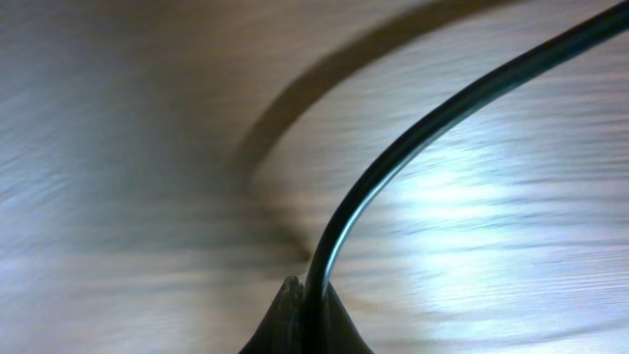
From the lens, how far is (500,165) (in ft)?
0.27

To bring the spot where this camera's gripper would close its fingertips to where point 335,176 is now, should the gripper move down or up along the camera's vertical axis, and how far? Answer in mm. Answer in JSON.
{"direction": "up", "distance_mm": 35}

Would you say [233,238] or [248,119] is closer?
[248,119]

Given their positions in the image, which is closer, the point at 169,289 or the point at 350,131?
the point at 350,131

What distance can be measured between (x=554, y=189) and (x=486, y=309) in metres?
0.06

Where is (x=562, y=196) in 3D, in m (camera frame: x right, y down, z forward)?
(0.072, 0.006, 0.091)

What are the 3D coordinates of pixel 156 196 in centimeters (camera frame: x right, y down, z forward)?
(-3.8, 0.5, 7.9)

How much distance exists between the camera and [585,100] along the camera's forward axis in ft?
0.24

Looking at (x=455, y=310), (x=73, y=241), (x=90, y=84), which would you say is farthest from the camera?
(x=455, y=310)

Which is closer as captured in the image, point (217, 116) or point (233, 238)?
point (217, 116)

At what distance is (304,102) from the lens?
67mm

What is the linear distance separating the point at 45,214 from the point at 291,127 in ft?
0.22

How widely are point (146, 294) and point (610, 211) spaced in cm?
14.7

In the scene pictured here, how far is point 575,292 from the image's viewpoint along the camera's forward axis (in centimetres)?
12.4

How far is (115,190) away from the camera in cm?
7.7

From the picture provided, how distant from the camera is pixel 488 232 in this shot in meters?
0.10

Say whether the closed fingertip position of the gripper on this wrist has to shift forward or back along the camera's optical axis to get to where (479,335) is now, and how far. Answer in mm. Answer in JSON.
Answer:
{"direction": "forward", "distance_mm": 45}

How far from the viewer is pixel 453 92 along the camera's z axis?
0.07 meters

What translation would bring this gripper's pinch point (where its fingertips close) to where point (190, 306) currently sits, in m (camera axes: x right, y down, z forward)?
(-0.041, 0.009, 0.013)

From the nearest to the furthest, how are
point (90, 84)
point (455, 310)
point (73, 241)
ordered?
point (90, 84) < point (73, 241) < point (455, 310)

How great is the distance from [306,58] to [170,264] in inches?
2.81

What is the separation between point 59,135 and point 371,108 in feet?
0.22

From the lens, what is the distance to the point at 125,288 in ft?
0.33

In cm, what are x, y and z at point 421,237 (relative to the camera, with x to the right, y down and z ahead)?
(3.3, 1.8, 9.6)

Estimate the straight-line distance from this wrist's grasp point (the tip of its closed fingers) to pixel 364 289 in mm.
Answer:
25

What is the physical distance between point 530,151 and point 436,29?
0.04m

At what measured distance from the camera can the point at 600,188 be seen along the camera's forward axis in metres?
0.09
